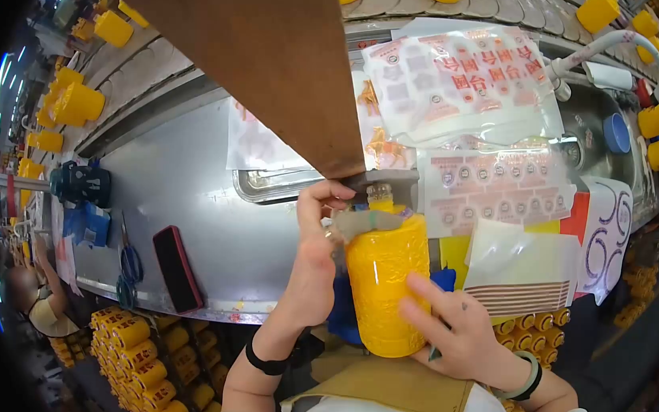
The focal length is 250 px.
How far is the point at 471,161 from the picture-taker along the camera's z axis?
1.060ft

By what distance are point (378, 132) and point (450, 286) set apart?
0.249m

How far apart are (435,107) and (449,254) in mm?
224

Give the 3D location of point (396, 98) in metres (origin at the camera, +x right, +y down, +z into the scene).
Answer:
(0.100, -0.164, 0.341)

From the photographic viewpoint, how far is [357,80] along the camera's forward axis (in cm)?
36.0

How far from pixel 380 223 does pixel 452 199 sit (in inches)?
6.96

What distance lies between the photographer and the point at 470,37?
30.5 cm

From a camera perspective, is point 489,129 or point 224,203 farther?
point 224,203

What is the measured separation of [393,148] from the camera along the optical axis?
0.348m

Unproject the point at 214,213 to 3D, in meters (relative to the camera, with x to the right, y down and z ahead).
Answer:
(-0.206, 0.015, 0.404)

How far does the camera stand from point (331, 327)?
32.9 centimetres

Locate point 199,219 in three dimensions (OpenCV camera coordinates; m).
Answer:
(-0.241, 0.026, 0.409)

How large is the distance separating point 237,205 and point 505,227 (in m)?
0.428

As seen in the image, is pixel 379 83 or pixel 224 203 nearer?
pixel 379 83

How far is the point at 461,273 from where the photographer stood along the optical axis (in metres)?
0.318

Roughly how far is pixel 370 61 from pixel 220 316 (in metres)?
0.521

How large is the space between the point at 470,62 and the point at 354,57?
204mm

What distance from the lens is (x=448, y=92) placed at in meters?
0.320

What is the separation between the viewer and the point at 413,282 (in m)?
0.203

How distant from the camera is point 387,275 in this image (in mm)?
213
